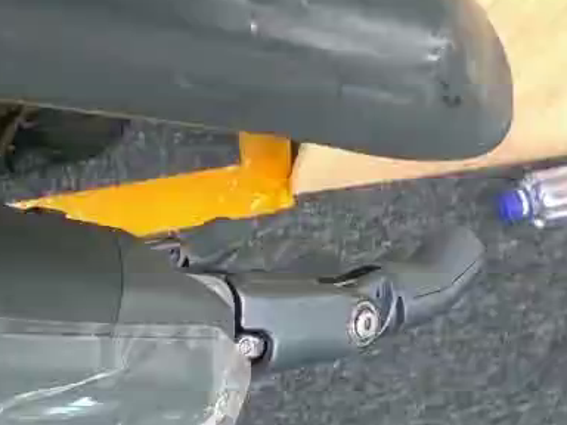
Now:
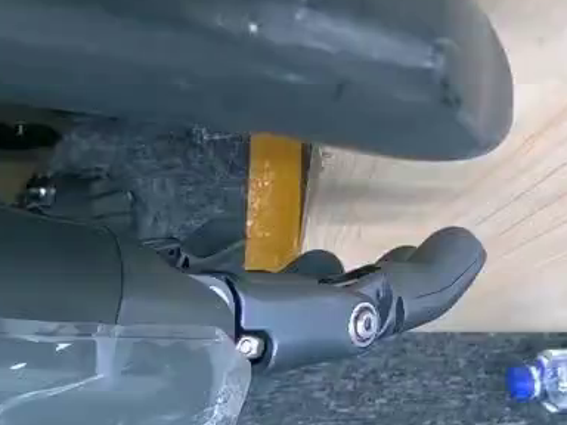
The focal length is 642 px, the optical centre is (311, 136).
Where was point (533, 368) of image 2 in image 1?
[520, 191]
